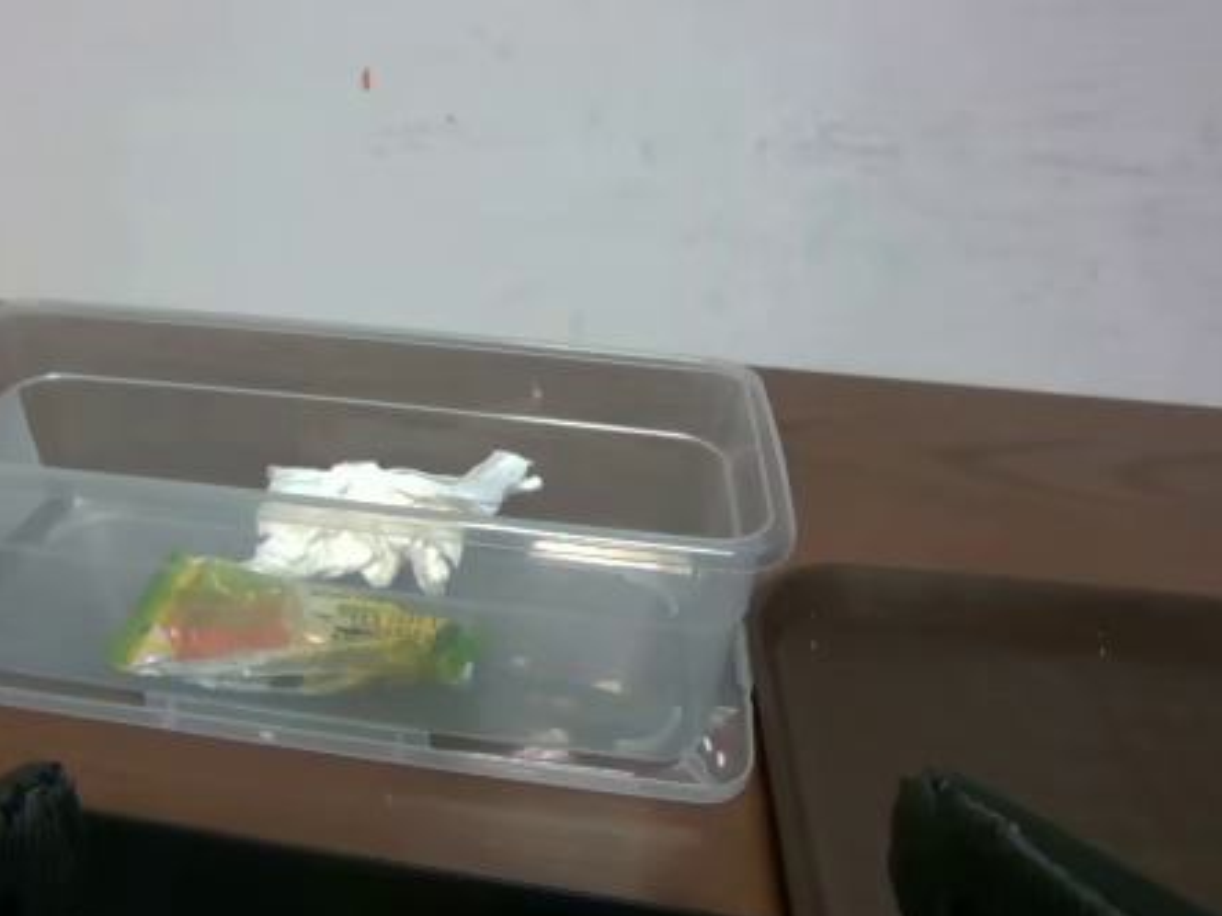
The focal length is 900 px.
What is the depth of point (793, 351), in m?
0.599
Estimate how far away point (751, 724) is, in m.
0.326
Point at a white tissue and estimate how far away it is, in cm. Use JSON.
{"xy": [318, 547], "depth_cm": 27.2}
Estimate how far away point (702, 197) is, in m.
0.560
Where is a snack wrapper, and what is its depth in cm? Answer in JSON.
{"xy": [233, 630], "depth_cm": 30.4}
